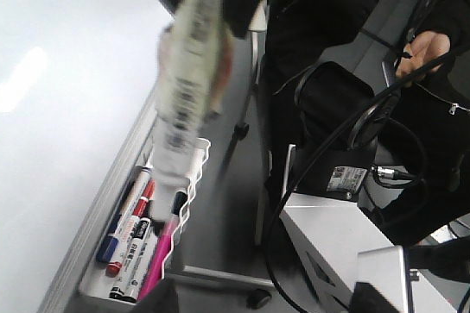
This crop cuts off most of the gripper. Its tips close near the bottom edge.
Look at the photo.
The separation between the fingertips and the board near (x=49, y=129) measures 30.7 cm.
